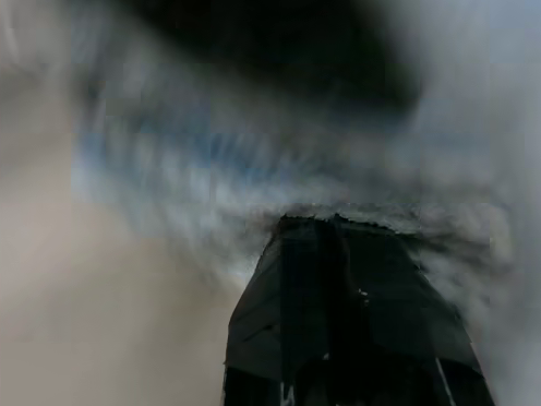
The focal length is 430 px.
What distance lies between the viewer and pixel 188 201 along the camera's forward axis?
9.4cm

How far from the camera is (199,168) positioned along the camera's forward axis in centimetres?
9.5

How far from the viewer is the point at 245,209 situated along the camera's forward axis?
9.0cm

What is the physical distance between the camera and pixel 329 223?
76 mm

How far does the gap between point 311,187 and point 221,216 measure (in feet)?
0.066

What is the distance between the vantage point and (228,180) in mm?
92

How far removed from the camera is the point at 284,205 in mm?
87

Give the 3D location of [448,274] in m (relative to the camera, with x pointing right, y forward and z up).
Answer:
(0.032, 0.076, -0.013)

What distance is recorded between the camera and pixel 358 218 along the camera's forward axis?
0.082 m

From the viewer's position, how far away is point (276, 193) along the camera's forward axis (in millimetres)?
88

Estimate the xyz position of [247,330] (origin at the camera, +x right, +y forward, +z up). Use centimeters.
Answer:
(-0.3, 6.1, -1.8)

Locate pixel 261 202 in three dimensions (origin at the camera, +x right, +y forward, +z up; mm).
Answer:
(-2, 89, 0)

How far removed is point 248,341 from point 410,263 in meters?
0.029

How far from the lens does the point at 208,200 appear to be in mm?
93
